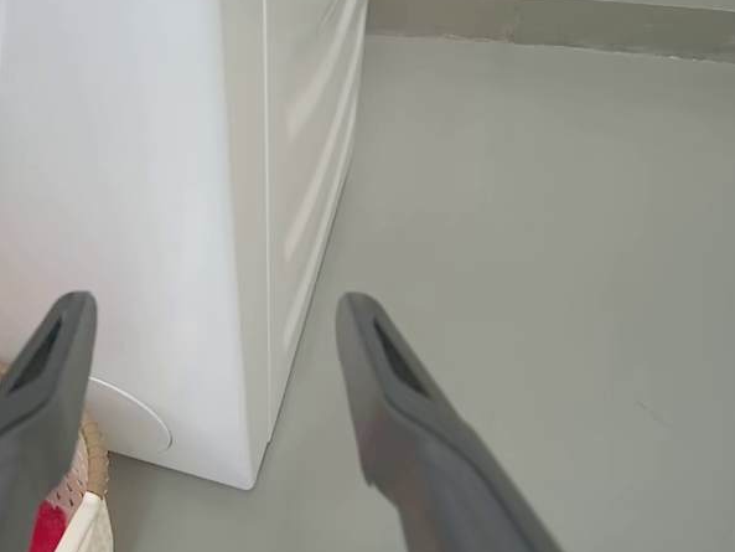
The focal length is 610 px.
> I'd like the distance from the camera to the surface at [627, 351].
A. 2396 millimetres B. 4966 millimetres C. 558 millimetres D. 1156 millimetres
C. 558 millimetres
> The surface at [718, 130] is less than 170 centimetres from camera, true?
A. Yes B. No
A. Yes
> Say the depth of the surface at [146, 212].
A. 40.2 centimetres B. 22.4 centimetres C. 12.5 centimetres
B. 22.4 centimetres
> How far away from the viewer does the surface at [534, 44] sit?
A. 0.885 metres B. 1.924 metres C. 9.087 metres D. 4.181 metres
A. 0.885 metres
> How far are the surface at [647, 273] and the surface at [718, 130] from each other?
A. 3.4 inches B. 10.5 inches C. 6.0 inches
B. 10.5 inches
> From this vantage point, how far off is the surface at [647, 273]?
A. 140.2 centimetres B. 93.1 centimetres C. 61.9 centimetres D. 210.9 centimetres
C. 61.9 centimetres
